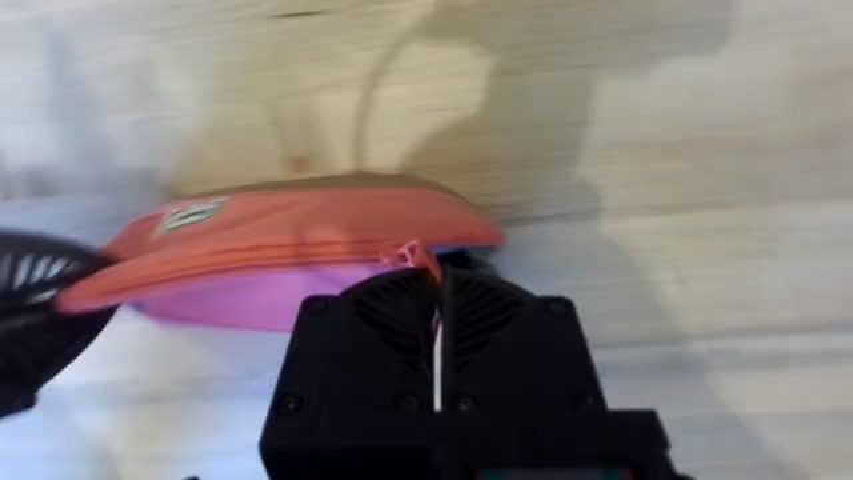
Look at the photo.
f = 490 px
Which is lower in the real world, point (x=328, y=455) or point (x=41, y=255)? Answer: Point (x=41, y=255)
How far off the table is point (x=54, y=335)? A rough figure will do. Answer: 98 mm
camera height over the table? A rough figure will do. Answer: 299 mm
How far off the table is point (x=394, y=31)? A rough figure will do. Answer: 0 mm
